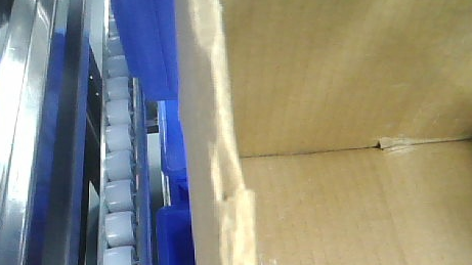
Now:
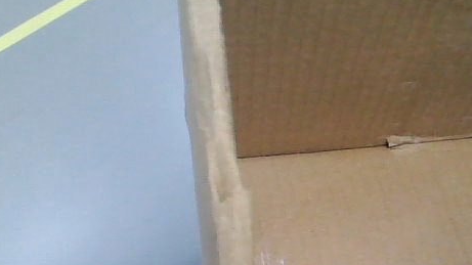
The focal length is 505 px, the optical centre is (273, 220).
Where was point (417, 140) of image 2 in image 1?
[408, 142]
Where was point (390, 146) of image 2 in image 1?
[382, 148]
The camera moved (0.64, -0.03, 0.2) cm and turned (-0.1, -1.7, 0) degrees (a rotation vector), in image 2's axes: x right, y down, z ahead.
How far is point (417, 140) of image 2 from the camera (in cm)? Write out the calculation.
In image 1: (408, 142)
Lens distortion: small
With the camera's turn undone = (408, 142) rotated by (0.1, 1.7, 0) degrees = (424, 140)
Shift in x = 424 - 417 = 7 px, too small to triangulate
Estimated depth ≈ 35.1 cm
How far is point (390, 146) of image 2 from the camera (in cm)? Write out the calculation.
In image 1: (382, 148)
Lens distortion: small
With the camera's turn undone = (382, 148) rotated by (0.1, 1.7, 0) degrees = (398, 147)
Shift in x = 398 - 390 = 8 px, too small to triangulate
Estimated depth ≈ 34.9 cm
